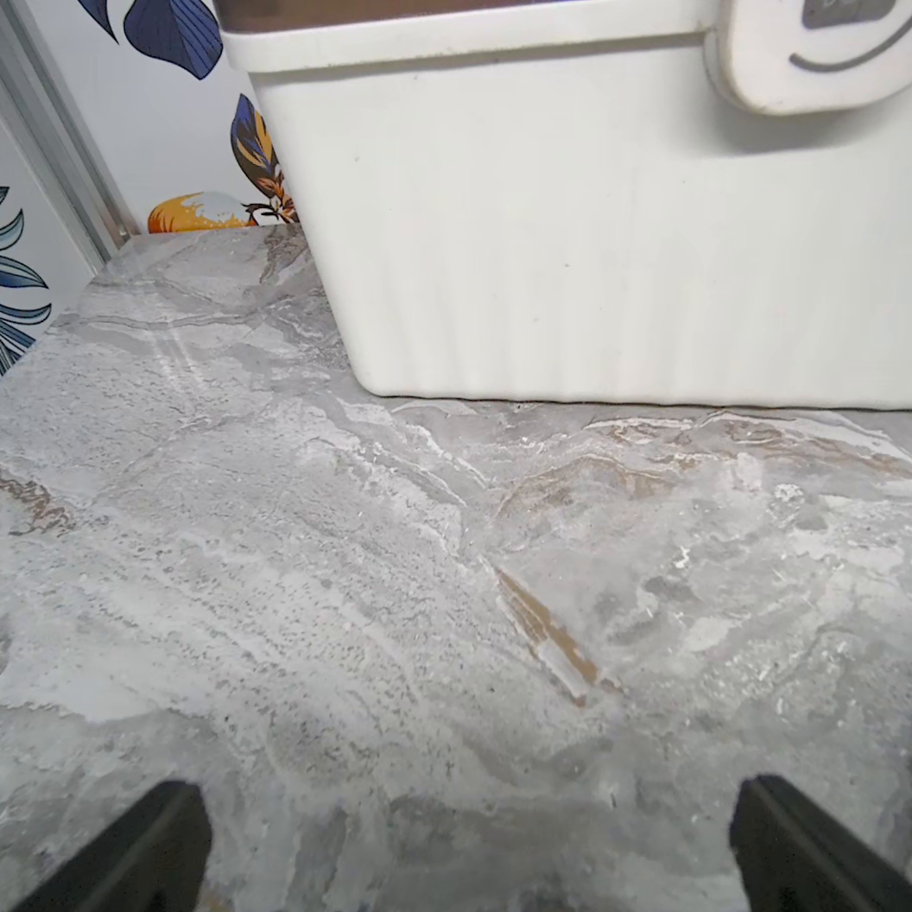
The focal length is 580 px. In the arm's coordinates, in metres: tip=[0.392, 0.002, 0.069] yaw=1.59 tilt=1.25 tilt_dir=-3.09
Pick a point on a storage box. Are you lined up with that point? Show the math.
Storage box: at (865, 203)
Going straight down, the gripper lands at: (493, 902)
Gap right in the picture ≈ 0.114 m
Gap up in the picture ≈ 0.135 m
Picture right, in the arm's axes = (cos(yaw), sin(yaw)) = (cos(1.59), sin(1.59)) = (-0.019, 1.000)
Picture up, in the arm's axes = (-sin(yaw), cos(yaw)) = (-1.000, -0.019)
Move = gap right × picture right + gap up × picture up = 0.114 × (-0.019, 1.000) + 0.135 × (-1.000, -0.019) = (-0.137, 0.111) m
Goal = tip + move = (0.392, 0.002) + (-0.137, 0.111) = (0.255, 0.113) m
Distance to move = √((-0.137)² + 0.111²) = 0.176 m
Lined up (within 0.02 m)? 0.176 ≥ 0.02, so no
